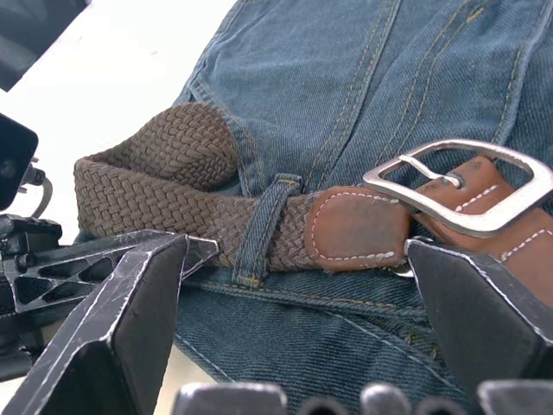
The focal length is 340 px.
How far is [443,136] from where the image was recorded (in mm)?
133

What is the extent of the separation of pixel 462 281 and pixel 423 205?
3.1 centimetres

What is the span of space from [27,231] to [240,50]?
193mm

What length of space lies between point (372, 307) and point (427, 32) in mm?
141

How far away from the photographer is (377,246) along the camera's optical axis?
113 mm

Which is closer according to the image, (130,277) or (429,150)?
(130,277)

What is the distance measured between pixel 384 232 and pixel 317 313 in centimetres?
4.0

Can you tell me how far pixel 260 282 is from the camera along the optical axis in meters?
0.135

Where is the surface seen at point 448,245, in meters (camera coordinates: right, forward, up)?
(0.049, 0.097, -0.011)

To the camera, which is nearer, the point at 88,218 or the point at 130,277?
the point at 130,277

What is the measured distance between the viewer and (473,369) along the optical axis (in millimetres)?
74

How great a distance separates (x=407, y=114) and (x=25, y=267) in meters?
0.168

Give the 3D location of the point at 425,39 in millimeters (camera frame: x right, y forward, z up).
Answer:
(74, 168, 83)

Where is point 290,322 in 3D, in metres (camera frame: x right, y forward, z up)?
(0.005, 0.130, -0.045)

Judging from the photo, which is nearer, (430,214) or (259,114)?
(430,214)

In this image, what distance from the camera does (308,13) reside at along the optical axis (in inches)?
9.75

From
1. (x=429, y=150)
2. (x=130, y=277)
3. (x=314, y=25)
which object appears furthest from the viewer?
(x=314, y=25)

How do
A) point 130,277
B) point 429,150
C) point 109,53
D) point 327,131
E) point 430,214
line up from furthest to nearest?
point 109,53 > point 327,131 > point 429,150 > point 430,214 > point 130,277

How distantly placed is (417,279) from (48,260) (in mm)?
136

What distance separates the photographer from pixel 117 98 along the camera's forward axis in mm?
323

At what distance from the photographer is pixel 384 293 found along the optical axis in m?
0.116

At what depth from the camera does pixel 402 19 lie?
0.192 m

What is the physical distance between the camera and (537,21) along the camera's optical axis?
13.7 centimetres
